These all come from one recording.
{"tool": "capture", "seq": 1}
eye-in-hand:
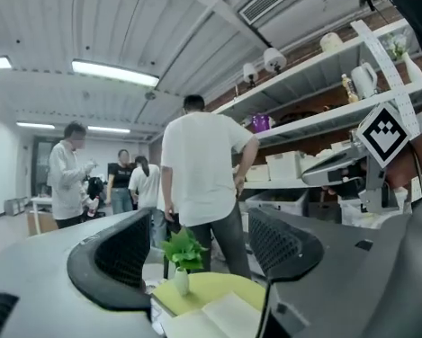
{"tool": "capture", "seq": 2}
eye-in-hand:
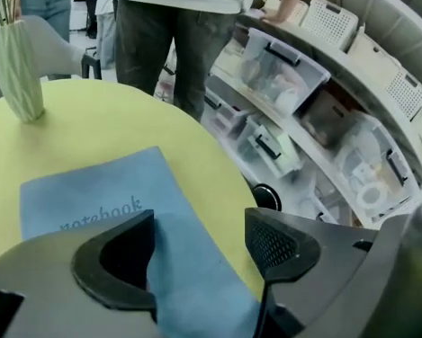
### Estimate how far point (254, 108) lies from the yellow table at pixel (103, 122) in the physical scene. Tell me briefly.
Just about 0.85 m.

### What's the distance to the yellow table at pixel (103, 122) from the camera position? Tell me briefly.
The camera is 0.14 m from the yellow table at pixel (103, 122).

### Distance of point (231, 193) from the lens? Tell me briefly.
Around 0.18 m.

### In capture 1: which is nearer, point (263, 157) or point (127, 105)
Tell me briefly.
Point (263, 157) is in front.

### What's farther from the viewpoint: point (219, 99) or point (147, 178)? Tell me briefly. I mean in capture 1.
That would be point (219, 99).

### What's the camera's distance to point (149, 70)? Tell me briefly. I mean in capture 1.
Looks like 1.74 m.

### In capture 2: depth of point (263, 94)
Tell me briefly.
About 0.64 m from the camera.

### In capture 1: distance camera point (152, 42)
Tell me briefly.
Maybe 1.21 m.

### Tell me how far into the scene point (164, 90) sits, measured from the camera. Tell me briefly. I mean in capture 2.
1.14 m from the camera.

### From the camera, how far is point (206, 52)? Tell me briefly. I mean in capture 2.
It's roughly 0.34 m from the lens.

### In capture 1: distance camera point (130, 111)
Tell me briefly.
Point (130, 111) sits about 3.05 m away.

